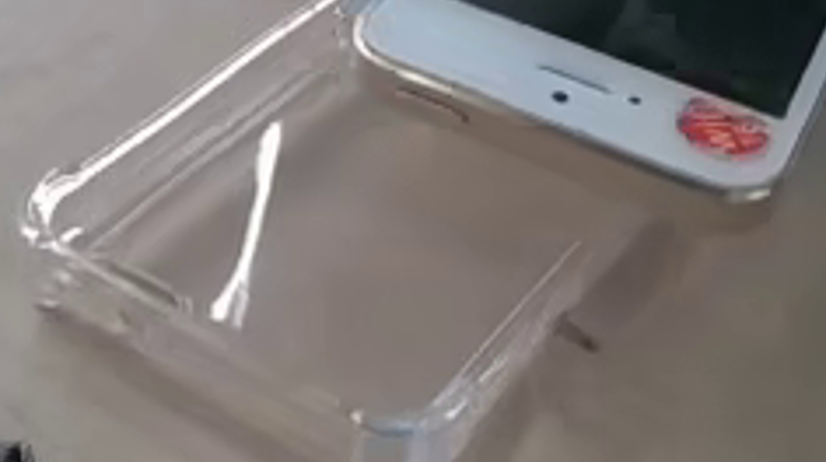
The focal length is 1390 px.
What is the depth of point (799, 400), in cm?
17.0
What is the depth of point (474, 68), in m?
0.169
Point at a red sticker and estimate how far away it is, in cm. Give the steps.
Pixel: (708, 124)
Opposite edges: (681, 116), (767, 144)
Apparent size = sqrt((767 - 681)**2 + (144 - 116)**2) = 90 px
Real size ~ 1.1 cm
Distance = focal length * real size / apparent size = 1390 * 1.1 / 90 = 17.0 cm
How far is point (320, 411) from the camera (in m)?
0.159
